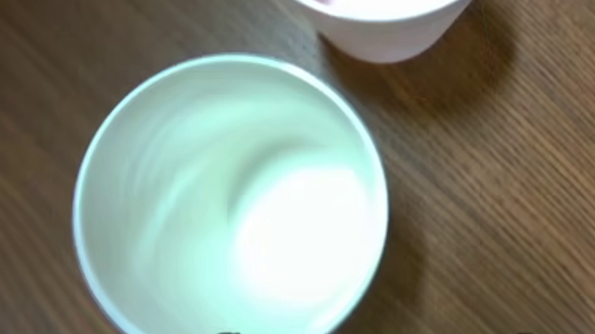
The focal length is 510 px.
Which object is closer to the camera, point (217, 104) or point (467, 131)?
point (217, 104)

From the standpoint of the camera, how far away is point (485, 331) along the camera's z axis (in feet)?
0.629

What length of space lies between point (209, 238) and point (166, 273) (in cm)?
3.7

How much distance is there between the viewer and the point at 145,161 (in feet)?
0.511

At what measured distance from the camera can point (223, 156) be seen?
19.9 cm

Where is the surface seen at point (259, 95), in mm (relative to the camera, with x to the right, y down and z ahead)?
(-11, -22, 161)

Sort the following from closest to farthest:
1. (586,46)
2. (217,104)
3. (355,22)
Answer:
(355,22) → (217,104) → (586,46)

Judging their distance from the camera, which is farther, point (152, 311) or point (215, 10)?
point (215, 10)

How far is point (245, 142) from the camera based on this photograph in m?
0.201

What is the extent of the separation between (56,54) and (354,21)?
15.6cm

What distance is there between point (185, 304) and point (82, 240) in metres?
0.035

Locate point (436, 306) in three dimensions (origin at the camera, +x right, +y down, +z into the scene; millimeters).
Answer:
(55, 55, 196)

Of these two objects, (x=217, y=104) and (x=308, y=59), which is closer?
(x=217, y=104)

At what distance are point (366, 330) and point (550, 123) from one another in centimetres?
11.0

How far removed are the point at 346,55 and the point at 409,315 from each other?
108mm

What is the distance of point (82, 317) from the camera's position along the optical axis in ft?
0.741

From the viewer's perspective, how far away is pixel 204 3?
0.727 ft

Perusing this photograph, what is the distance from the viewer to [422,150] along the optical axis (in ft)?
0.656

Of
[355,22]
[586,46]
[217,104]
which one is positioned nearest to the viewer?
[355,22]

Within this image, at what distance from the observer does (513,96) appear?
0.194 metres

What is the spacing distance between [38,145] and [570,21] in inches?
8.85

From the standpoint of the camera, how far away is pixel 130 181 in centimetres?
15.2

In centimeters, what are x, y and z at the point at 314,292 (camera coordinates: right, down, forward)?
(0.7, 5.0, 20.4)
